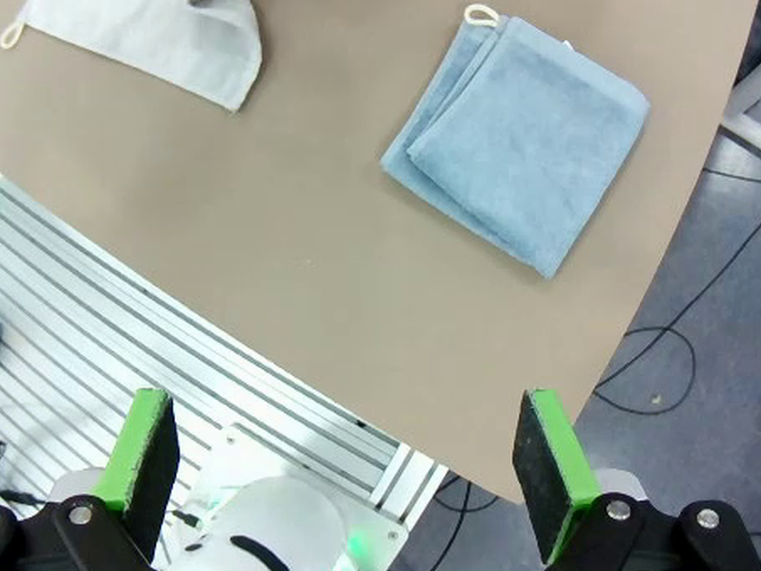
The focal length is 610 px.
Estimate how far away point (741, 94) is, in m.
1.10
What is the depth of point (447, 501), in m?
1.32
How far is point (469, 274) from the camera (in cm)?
51.3
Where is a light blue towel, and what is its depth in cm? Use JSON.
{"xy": [521, 131], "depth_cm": 50.2}
